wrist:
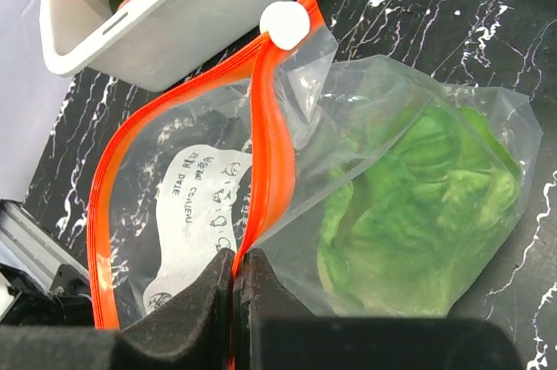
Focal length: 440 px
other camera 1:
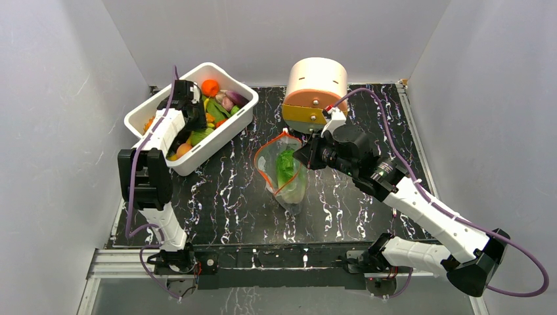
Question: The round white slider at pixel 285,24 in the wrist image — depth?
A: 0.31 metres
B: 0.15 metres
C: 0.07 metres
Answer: B

